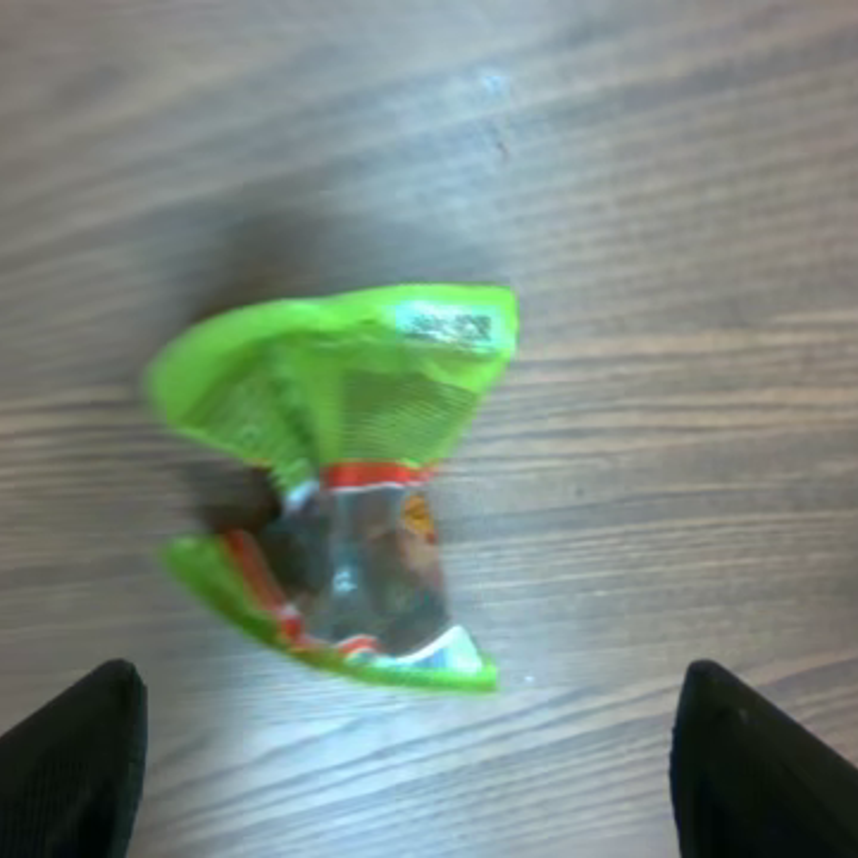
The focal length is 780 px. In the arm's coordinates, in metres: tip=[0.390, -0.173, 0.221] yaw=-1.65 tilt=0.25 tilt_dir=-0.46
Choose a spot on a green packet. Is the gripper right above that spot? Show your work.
Green packet: pixel (330, 389)
Going straight down, the gripper lands at: (346, 410)
Error right in the image ≈ -0.006 m
Error up in the image ≈ 0.007 m
Image right, in the arm's axes = (cos(yaw), sin(yaw)) = (cos(-1.65), sin(-1.65)) = (-0.079, -0.997)
Image up, in the arm's axes = (-sin(yaw), cos(yaw)) = (0.997, -0.079)
Move = error right * image right + error up * image up = -0.006 * (-0.079, -0.997) + 0.007 * (0.997, -0.079) = (0.007, 0.005) m
New position = tip + move = (0.390, -0.173) + (0.007, 0.005) = (0.397, -0.168) m
Distance to move = sqrt(0.007^2 + 0.005^2) = 0.009 m
Lined up (within 0.02 m)? 0.009 < 0.02, so yes
